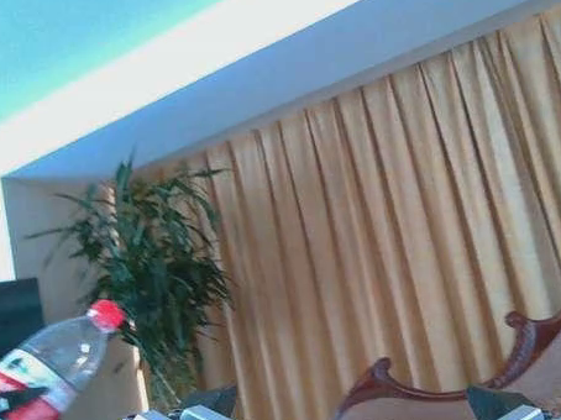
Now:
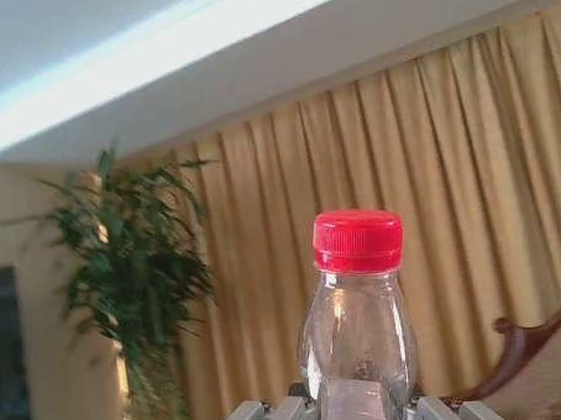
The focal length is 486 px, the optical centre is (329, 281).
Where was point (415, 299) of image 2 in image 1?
[427, 297]
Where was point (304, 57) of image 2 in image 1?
[311, 66]
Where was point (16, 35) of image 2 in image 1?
[36, 56]
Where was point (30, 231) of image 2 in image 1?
[51, 244]
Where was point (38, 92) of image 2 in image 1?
[56, 109]
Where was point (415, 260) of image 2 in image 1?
[426, 260]
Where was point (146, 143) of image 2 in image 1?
[159, 155]
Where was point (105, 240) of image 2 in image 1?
[124, 249]
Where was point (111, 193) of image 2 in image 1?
[129, 204]
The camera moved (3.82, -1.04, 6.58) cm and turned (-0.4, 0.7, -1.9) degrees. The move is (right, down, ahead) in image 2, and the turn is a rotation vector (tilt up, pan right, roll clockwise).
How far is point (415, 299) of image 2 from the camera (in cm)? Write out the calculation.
In image 1: (427, 297)
Lens distortion: small
Without the rotation = (427, 297) rotated by (0.4, -0.7, 1.9) degrees = (420, 297)
Parallax in x = 420 - 415 = 5 px, too small to triangulate
Depth by eye ≈ 244.4 cm
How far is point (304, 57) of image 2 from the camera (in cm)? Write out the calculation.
In image 1: (311, 66)
Lens distortion: small
Without the rotation = (311, 66) rotated by (0.4, -0.7, 1.9) degrees = (312, 61)
Parallax in x = 312 - 304 = 8 px, too small to triangulate
Depth by eye ≈ 223.9 cm
